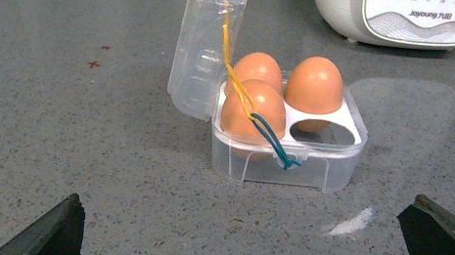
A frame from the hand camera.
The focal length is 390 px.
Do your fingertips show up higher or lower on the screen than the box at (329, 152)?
The fingertips are lower in the camera image.
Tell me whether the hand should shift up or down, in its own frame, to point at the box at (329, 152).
Move down.
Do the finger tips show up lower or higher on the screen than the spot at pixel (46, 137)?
The finger tips are lower in the picture.
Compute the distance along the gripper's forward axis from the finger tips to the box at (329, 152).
The box: 12.1 centimetres.
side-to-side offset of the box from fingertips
It comes to 6.5 centimetres right.
